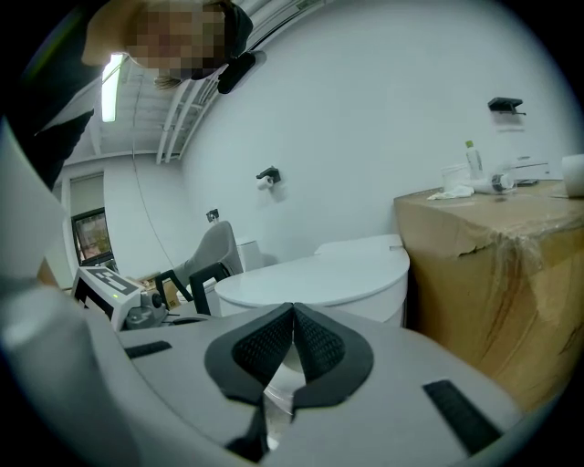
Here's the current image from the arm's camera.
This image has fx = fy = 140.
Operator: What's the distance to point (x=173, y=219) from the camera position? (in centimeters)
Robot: 203.8
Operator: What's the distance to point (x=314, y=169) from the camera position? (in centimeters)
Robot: 88.0
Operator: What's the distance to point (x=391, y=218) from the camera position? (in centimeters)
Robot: 70.3
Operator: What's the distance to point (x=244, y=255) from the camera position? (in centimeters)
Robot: 106.3
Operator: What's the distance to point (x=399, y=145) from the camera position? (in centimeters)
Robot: 56.9
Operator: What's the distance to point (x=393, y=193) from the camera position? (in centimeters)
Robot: 66.4
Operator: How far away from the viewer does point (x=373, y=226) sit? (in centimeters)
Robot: 77.5
